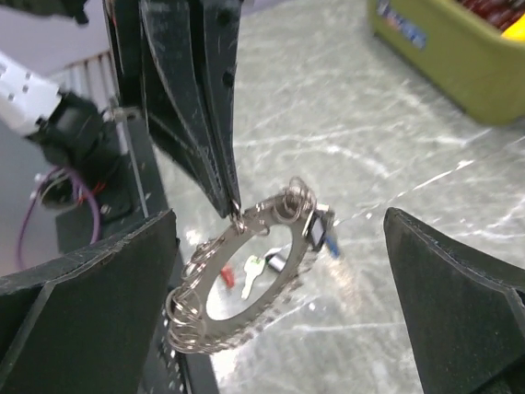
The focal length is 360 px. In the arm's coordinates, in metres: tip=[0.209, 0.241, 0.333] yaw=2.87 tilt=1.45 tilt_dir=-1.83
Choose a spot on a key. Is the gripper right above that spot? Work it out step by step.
Key: pixel (255, 264)
Where the gripper would land: (321, 338)
Offset right in the image: about -0.083 m
Offset up in the image: about 0.090 m
Image right, in the arm's axes = (cos(yaw), sin(yaw)) = (cos(2.87), sin(2.87)) = (-0.963, 0.268)
Image up, in the arm's axes = (-sin(yaw), cos(yaw)) = (-0.268, -0.963)
Move = offset right * image right + offset up * image up = -0.083 * (-0.963, 0.268) + 0.090 * (-0.268, -0.963) = (0.056, -0.109) m
New position = tip + move = (0.209, 0.241) + (0.056, -0.109) = (0.265, 0.132) m
Length of the move = sqrt(0.056^2 + (-0.109)^2) = 0.123 m
Lined up (within 0.02 m)? 0.123 >= 0.02, so no
